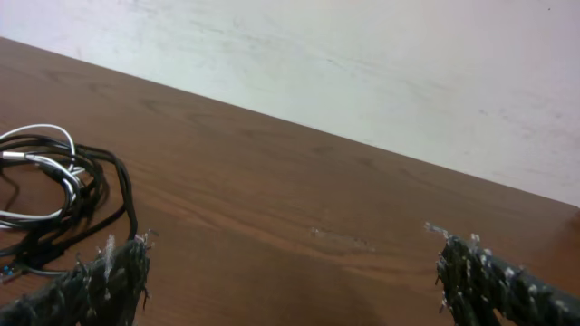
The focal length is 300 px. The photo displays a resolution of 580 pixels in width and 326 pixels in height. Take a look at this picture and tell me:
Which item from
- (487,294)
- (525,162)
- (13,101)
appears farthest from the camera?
(525,162)

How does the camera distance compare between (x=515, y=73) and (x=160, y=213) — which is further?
(x=515, y=73)

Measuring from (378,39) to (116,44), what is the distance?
0.534m

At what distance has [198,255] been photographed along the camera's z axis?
292mm

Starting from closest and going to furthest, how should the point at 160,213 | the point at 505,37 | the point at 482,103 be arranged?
the point at 160,213, the point at 505,37, the point at 482,103

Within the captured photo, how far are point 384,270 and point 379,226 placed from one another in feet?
0.242

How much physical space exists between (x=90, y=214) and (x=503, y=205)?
0.644m

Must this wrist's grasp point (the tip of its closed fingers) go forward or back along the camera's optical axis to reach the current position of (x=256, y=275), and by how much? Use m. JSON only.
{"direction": "forward", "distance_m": 0.193}

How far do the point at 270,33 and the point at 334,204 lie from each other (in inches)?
13.62

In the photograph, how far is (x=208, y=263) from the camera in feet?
0.941

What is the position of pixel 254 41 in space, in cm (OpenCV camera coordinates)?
(-6.4, -23.2, 56.5)

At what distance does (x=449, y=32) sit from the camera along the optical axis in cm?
50.1

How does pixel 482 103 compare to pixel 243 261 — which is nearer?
pixel 243 261

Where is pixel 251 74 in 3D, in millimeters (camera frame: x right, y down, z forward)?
(-72, -176, 596)

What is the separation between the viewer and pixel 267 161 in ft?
1.543

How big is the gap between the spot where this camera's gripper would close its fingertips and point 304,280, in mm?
219

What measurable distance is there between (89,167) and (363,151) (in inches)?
17.97

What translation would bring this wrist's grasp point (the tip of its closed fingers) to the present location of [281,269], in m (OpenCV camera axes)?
(-0.006, 0.076, 0.206)

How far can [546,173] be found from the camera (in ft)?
1.916

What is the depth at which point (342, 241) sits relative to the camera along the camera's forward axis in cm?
35.7

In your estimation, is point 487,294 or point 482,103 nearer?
point 487,294

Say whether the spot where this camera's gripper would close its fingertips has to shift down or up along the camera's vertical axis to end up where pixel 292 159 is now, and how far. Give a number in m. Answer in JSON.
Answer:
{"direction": "up", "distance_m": 0.038}

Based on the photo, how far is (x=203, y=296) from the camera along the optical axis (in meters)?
0.257

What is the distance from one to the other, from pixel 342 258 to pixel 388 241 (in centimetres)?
8.0

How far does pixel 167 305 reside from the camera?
243 millimetres

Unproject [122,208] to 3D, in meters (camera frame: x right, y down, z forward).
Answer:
(-0.178, 0.051, 0.317)

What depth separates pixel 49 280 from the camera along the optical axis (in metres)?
0.238
